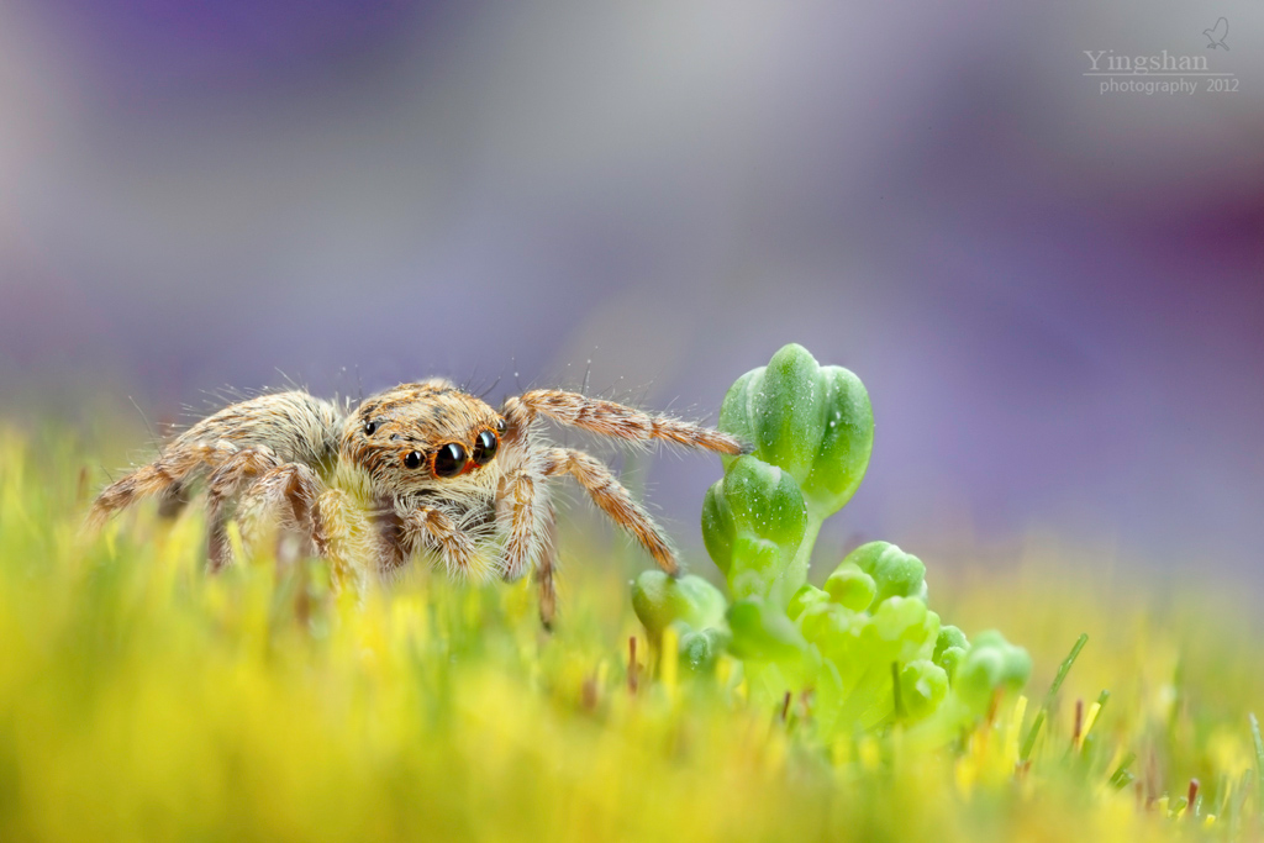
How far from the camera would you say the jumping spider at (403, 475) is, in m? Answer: 0.026 m.
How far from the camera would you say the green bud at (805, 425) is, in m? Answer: 0.021 m.
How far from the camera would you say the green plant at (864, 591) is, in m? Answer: 0.020 m.
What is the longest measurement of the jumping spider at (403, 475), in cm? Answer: 1.4 cm.
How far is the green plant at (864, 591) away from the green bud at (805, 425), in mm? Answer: 3 mm.
